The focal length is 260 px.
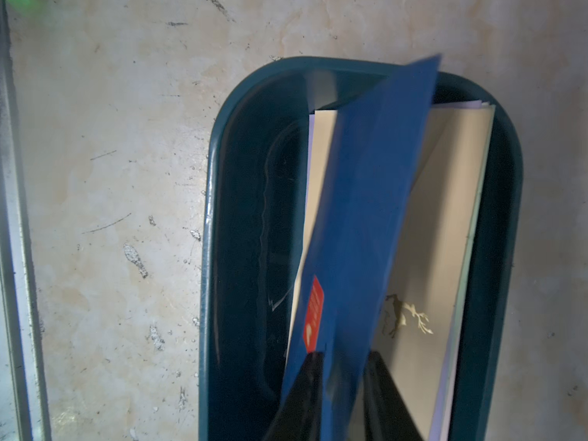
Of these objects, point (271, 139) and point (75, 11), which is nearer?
point (271, 139)

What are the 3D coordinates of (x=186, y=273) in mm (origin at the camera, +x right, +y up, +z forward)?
(-82, -39, 219)

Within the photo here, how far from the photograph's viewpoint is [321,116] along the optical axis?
0.502 ft

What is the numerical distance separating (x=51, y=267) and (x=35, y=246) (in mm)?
18

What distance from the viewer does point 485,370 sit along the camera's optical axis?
0.136m

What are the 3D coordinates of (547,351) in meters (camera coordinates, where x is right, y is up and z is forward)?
(0.214, -0.104, 0.189)

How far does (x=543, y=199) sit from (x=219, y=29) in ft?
0.899

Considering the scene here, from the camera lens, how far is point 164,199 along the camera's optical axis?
21.5cm

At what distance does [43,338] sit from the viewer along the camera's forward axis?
240mm

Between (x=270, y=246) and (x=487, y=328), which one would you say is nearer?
(x=487, y=328)

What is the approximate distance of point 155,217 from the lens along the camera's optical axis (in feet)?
0.713

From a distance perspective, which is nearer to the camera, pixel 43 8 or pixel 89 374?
pixel 43 8

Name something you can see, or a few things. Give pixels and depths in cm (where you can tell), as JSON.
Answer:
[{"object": "navy envelope", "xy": [371, 202]}, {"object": "cream envelope", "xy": [435, 233]}, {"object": "red sticker", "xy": [314, 313], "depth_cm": 12.5}, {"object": "storage box", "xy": [233, 274], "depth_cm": 17.0}]

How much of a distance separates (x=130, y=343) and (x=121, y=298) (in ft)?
0.117

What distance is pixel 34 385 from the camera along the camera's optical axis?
0.246 m

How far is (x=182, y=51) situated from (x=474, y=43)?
0.702ft

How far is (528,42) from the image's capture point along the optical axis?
168 mm

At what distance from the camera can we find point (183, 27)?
0.653 feet
